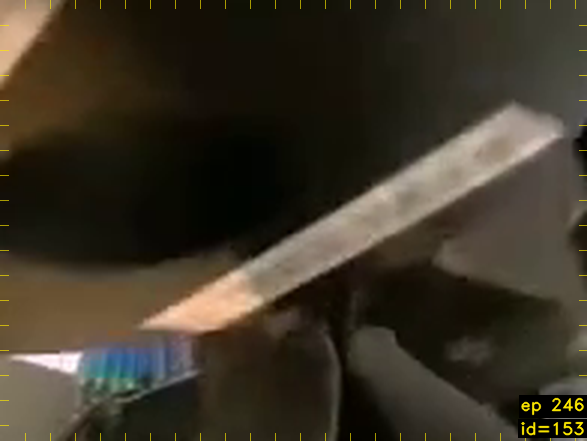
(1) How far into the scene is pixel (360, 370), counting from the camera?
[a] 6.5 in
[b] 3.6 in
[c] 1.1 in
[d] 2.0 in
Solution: [b]
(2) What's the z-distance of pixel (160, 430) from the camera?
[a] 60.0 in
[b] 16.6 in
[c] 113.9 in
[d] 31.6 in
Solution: [b]
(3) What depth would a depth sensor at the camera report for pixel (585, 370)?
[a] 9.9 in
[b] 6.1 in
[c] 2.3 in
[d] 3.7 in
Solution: [b]
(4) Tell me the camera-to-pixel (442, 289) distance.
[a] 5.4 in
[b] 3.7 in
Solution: [a]
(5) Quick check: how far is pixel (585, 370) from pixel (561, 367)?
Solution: 0.3 in
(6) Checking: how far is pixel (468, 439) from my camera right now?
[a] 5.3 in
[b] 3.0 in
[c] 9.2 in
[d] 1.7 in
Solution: [b]
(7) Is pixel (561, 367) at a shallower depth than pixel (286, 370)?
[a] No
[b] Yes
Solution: [a]
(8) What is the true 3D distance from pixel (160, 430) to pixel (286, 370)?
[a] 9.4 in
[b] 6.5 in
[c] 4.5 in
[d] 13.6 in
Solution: [d]
